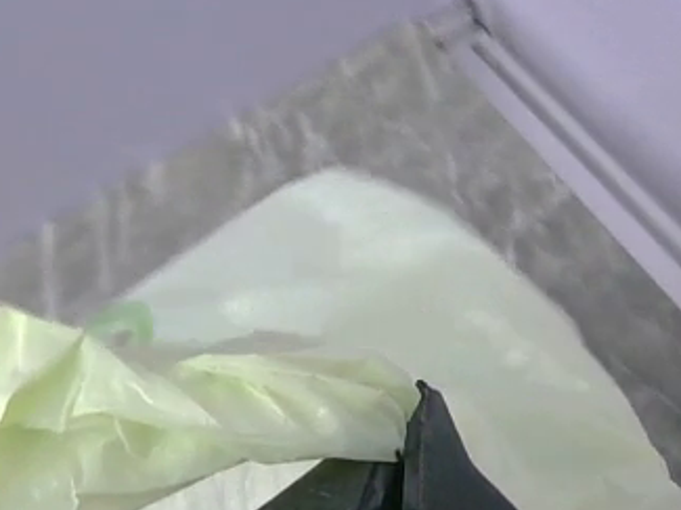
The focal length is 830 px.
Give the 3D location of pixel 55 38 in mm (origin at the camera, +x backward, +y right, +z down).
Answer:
(-567, -183, -139)

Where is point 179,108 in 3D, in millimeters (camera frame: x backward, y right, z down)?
(-645, -119, -109)

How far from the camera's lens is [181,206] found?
63.0 cm

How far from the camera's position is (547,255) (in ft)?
1.710

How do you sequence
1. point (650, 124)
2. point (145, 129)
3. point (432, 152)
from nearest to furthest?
point (650, 124)
point (432, 152)
point (145, 129)

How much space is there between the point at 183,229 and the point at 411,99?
0.194m

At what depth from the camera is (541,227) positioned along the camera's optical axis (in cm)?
53.4

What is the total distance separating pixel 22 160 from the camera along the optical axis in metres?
0.619

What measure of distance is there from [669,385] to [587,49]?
24.6cm

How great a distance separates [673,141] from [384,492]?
1.575 ft

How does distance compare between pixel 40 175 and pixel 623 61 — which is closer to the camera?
pixel 623 61

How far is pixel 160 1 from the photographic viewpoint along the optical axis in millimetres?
580

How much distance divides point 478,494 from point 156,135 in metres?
0.592

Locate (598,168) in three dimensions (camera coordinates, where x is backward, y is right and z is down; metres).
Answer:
(-0.551, 0.176, -0.059)

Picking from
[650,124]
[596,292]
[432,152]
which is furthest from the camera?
[432,152]

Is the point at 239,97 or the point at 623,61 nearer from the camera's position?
the point at 623,61

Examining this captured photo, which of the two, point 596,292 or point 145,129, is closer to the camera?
point 596,292

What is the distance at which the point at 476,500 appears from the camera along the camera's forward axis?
9.1 cm

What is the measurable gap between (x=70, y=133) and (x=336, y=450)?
1.830ft

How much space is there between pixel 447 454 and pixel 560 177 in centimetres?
47.0

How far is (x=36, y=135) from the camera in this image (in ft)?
1.994

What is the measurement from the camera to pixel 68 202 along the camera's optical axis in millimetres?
660

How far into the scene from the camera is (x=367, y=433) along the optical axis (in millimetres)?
119
